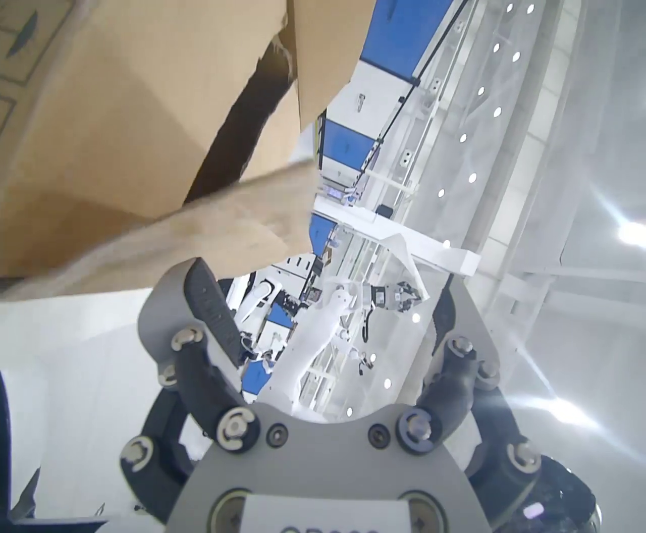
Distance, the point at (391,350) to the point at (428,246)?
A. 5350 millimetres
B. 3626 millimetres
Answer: B
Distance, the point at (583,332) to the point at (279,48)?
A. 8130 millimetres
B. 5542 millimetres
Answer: A
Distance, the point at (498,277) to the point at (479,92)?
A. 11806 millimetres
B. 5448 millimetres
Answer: B
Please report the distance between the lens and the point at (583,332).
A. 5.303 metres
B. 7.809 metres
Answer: A
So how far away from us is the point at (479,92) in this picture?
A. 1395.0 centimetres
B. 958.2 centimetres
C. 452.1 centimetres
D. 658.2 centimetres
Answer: D
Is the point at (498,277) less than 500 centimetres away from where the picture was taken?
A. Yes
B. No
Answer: B
